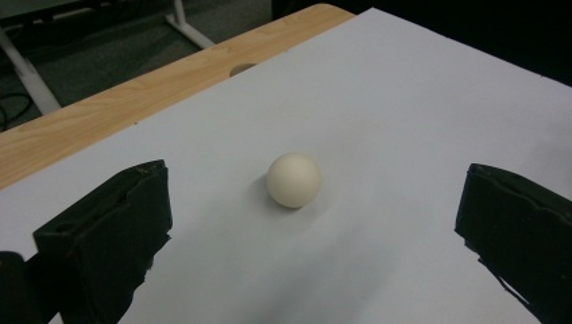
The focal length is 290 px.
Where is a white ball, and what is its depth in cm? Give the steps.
Location: (293, 176)
Opposite edges: (274, 199), (312, 160)
Size in the image = sqrt((312 - 274)**2 + (199 - 160)**2) = 54 px
True size ~ 3.8 cm
Distance = focal length * true size / size in the image = 290 * 3.8 / 54 = 20.4 cm
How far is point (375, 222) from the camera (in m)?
0.220
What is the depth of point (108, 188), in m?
0.070
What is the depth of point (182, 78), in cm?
35.4
